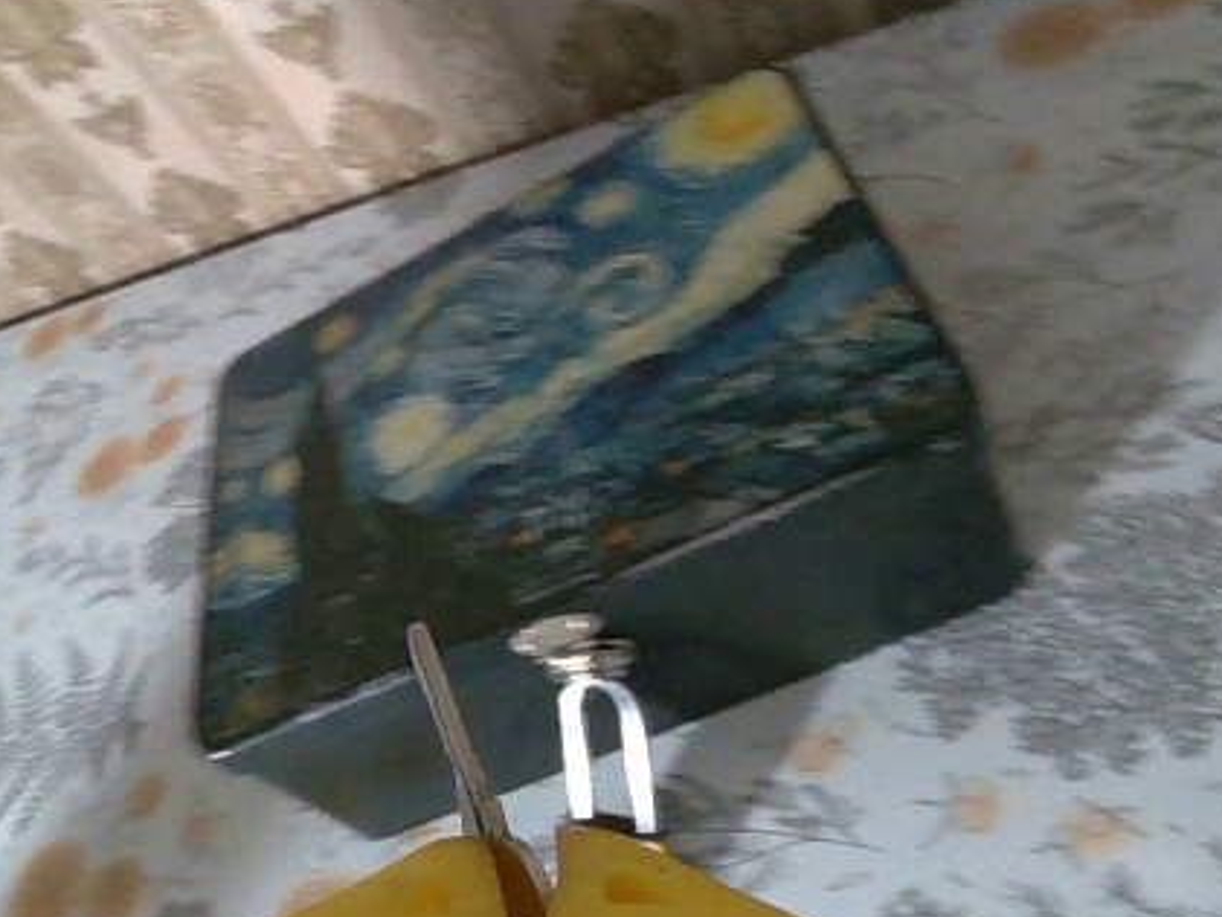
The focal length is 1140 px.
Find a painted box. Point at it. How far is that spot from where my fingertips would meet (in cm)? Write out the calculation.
Where the fingertips would meet: pixel (519, 901), depth ≈ 9.3 cm
Painted box: pixel (666, 399), depth ≈ 32.1 cm
Ahead = object depth - fingertip depth = 32.1 - 9.3 = 22.8 cm
Right of the fingertips ≈ 4.4 cm
Down from the fingertips ≈ -5.5 cm
Distance = sqrt(ahead^2 + right^2 + down^2) = sqrt(22.8^2 + 4.4^2 + (-5.5)^2) = 23.9 cm
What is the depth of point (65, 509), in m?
0.623
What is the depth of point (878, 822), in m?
0.312
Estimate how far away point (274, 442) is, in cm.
40.4
